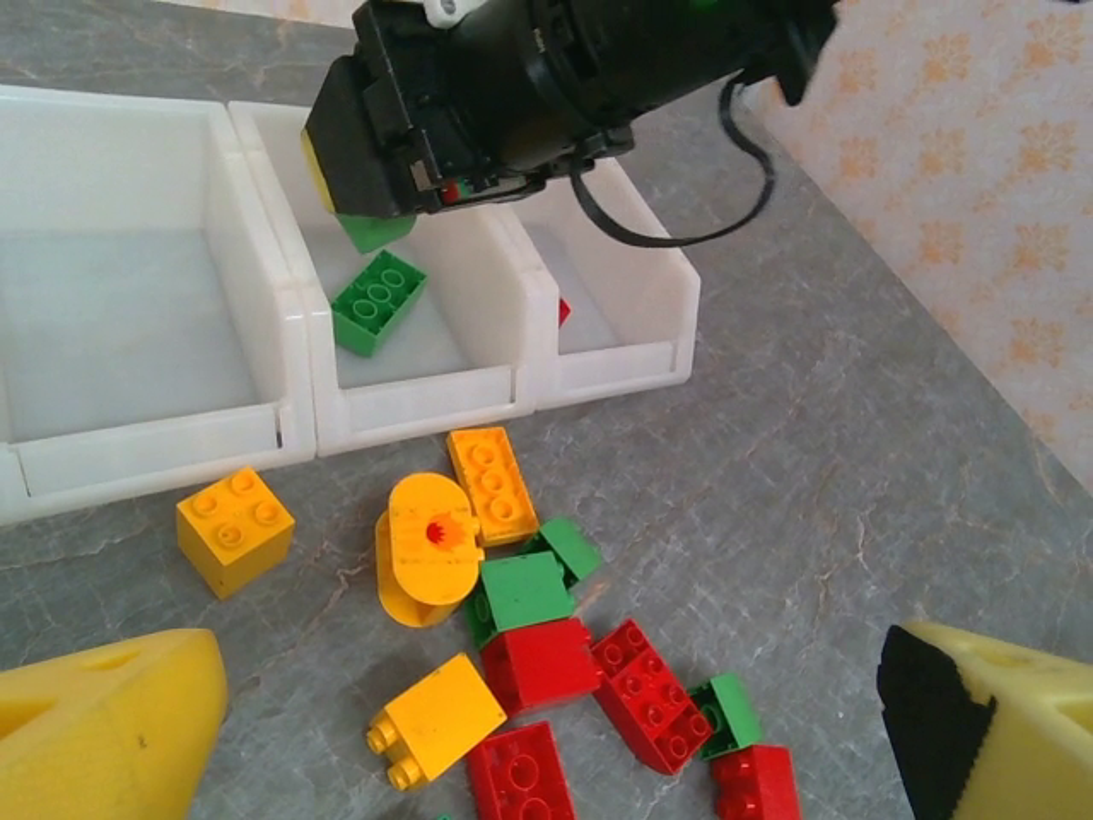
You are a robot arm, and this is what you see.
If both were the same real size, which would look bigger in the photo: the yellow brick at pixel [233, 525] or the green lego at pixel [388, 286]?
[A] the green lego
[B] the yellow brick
[B] the yellow brick
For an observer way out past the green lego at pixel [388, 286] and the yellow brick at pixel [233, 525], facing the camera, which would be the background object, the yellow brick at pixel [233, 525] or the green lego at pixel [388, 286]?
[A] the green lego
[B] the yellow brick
[B] the yellow brick
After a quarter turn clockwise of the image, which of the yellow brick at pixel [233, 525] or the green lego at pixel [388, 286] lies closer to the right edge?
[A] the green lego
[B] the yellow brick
[A] the green lego
